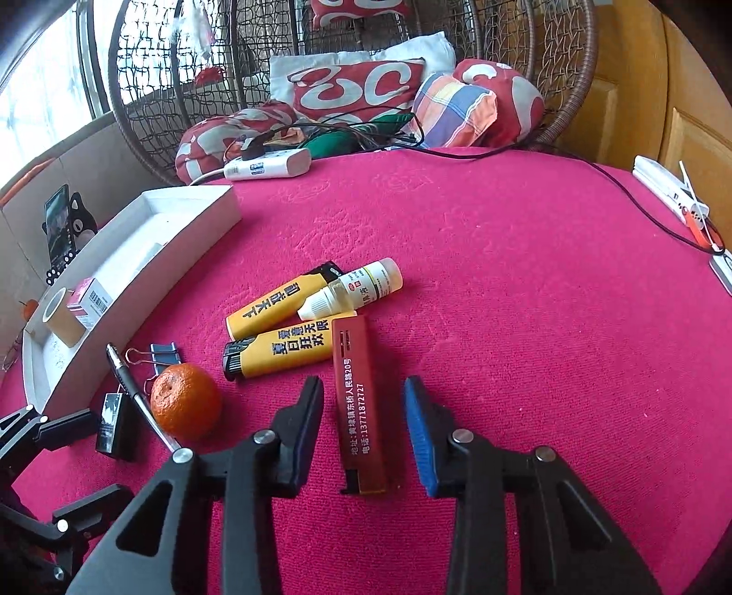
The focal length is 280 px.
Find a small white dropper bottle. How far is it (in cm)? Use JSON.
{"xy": [352, 289], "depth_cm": 15.6}
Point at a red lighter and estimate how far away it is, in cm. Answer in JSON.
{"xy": [359, 403], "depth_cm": 11.2}
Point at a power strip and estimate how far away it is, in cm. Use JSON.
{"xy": [268, 167], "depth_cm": 31.8}
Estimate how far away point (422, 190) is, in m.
0.256
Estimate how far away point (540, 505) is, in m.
0.048
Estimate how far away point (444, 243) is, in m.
0.197
